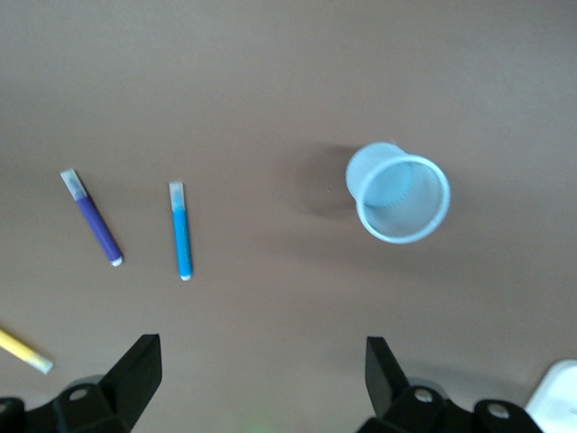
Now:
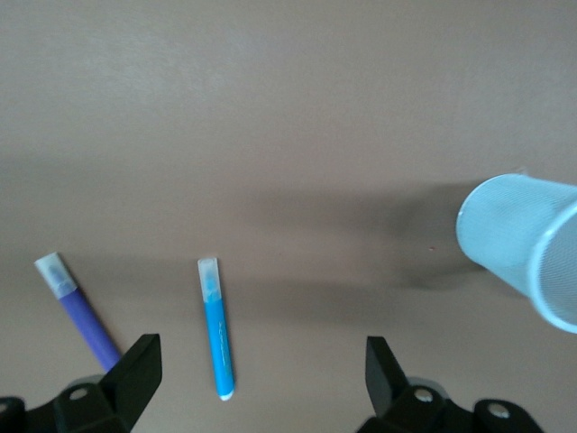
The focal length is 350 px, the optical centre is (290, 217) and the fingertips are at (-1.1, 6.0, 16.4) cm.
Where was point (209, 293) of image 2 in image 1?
[176, 206]
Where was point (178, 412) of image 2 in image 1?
[153, 286]
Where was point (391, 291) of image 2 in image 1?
[300, 216]
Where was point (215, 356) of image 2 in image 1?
[178, 249]
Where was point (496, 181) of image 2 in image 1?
[370, 147]
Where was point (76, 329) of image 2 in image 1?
[86, 224]
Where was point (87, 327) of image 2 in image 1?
[94, 224]
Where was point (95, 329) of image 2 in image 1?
[100, 227]
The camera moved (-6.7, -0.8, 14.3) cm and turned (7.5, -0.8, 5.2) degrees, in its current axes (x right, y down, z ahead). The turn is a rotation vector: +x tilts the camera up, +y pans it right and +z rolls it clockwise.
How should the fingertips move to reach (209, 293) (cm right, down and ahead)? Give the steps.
In image 1: (176, 206)
Lens distortion: small
Corrected for the turn = (176, 206) rotated by (-7.5, 0.8, -5.2) degrees = (182, 262)
Disparity in y = 262 - 293 = -31 px
Pixels from centre = 262 - 217 = 45 px
Depth = (focal length * move down - pixels from centre * move ahead) / disparity = (350 * (-0.8) - 45 * 14.3) / (-31) = (-280 - 643.5) / (-31) = -923.5 / (-31) = 29.8 cm
Right of the camera = (x - centre x) * depth / focal length = (209 - 290) * 29.8 / 350 = -6.9 cm
Down from the camera = (y - centre y) * depth / focal length = (293 - 217) * 29.8 / 350 = 6.5 cm
From the fingertips = (right, down, depth) - fingertips = (-6.9, 6.5, 29.8) - (-1.1, 6.0, 16.4) = (-5.8, 0.5, 13.4) cm
Is that point where the fingertips would close? no
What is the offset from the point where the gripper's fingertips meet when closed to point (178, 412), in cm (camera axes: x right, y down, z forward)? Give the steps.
In image 1: (153, 286)
Lens distortion: small
Corrected for the turn = (153, 286) rotated by (-7.5, 0.8, -5.2) degrees = (163, 347)
Disparity in y = 347 - 412 = -65 px
Pixels from centre = 347 - 217 = 130 px
Depth = (focal length * move down - pixels from centre * move ahead) / disparity = (350 * (-0.8) - 130 * 14.3) / (-65) = (-280 - 1859) / (-65) = -2139 / (-65) = 32.9 cm
Right of the camera: about -10.7 cm
Down from the camera: about 18.5 cm
From the fingertips = (right, down, depth) - fingertips = (-10.7, 18.5, 32.9) - (-1.1, 6.0, 16.4) = (-9.6, 12.5, 16.5) cm
Is that point where the fingertips would close? no
